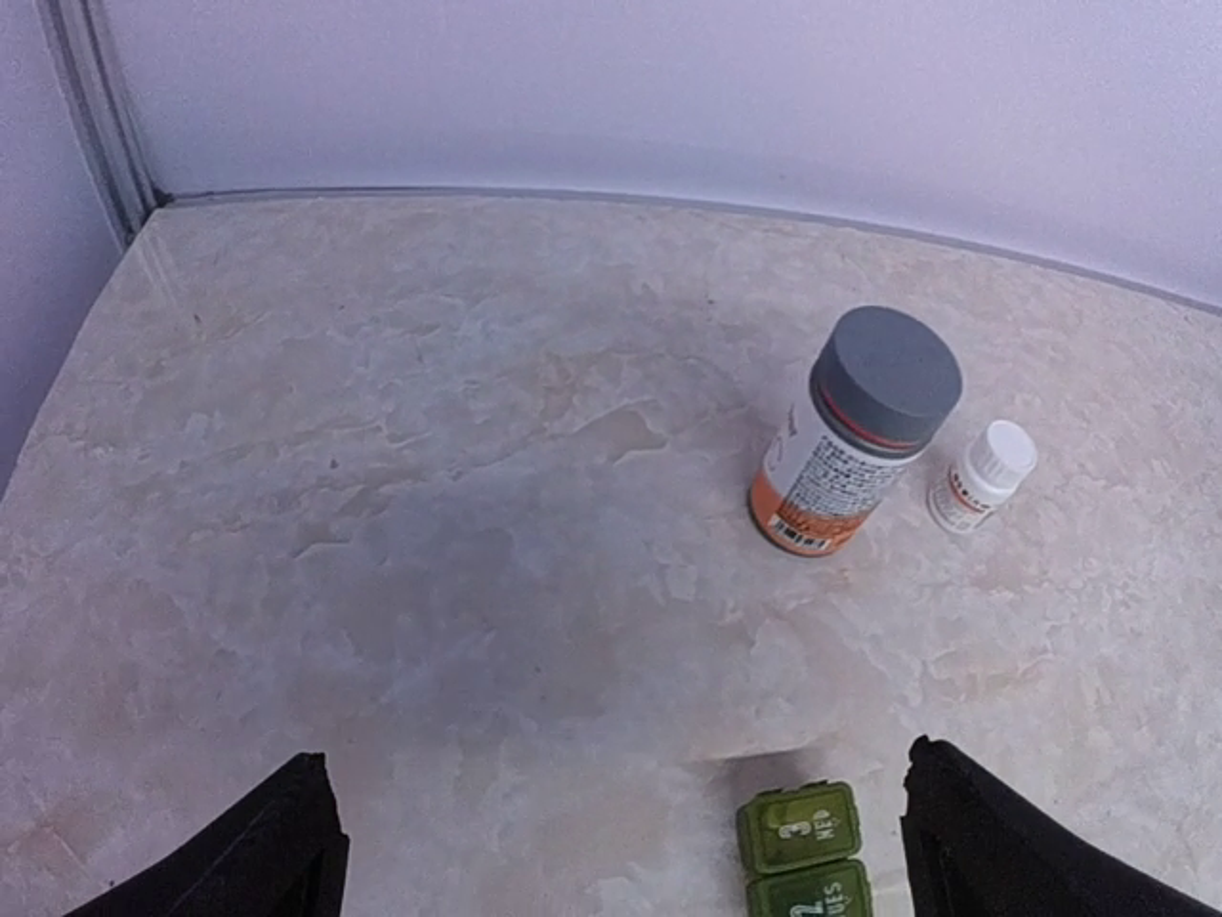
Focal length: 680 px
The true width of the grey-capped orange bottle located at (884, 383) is 4.7 cm.
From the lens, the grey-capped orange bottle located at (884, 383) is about 21.1 cm away.
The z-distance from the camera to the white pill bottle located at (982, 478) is 27.9 cm.
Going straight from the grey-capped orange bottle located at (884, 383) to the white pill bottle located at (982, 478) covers 11.0 cm.
